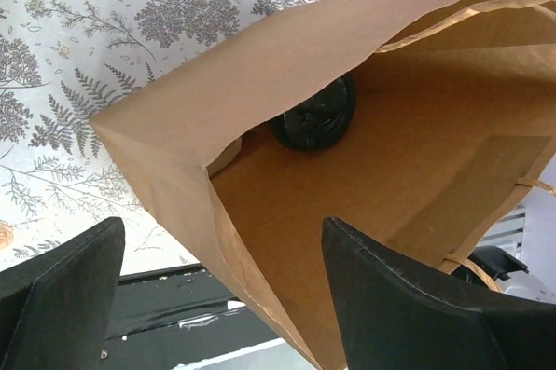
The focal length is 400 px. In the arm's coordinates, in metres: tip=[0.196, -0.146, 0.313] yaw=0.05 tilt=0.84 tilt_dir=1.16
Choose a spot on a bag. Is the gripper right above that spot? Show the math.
Bag: at (477, 97)
Where the gripper would land: (210, 210)
Gap right in the picture ≈ 0.241 m
Gap up in the picture ≈ 0.051 m
Picture right, in the arm's axes = (cos(yaw), sin(yaw)) = (cos(0.05), sin(0.05)) = (0.999, 0.050)
Picture up, in the arm's axes = (-sin(yaw), cos(yaw)) = (-0.050, 0.999)
Move = gap right × picture right + gap up × picture up = 0.241 × (0.999, 0.050) + 0.051 × (-0.050, 0.999) = (0.238, 0.063) m
Goal = tip + move = (0.196, -0.146) + (0.238, 0.063) = (0.434, -0.083) m
Length of the move = √(0.238² + 0.063²) = 0.246 m
Lined up (within 0.02 m)? 0.246 ≥ 0.02, so no
